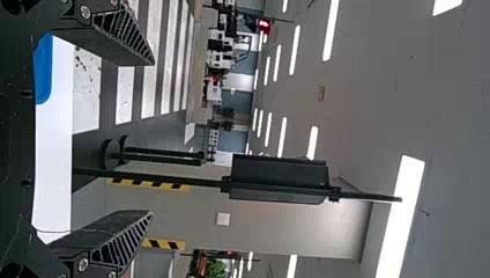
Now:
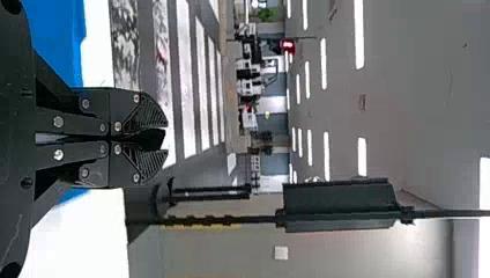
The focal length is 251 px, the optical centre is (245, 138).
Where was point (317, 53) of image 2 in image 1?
[290, 39]
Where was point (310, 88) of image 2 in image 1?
[278, 72]
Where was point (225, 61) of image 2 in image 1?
[198, 28]
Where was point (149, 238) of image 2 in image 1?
[94, 190]
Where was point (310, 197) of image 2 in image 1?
[256, 169]
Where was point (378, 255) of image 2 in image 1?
[308, 229]
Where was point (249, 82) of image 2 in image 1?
[219, 55]
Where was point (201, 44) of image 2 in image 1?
[175, 2]
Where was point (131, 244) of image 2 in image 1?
[75, 192]
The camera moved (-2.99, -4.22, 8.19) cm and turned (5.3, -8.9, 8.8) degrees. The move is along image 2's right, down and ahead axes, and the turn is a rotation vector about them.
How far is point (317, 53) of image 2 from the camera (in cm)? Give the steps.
In image 1: (290, 39)
Lens distortion: small
Corrected for the turn = (290, 39) rotated by (-5.3, 8.9, -8.8) degrees = (315, 53)
Parallax in x = 315 - 317 = -2 px, too small to triangulate
Depth by eye ≈ 713.1 cm
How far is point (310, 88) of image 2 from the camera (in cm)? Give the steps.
In image 1: (278, 72)
Lens distortion: small
Corrected for the turn = (278, 72) rotated by (-5.3, 8.9, -8.8) degrees = (309, 87)
Parallax in x = 309 - 310 = -1 px, too small to triangulate
Depth by eye ≈ 815.5 cm
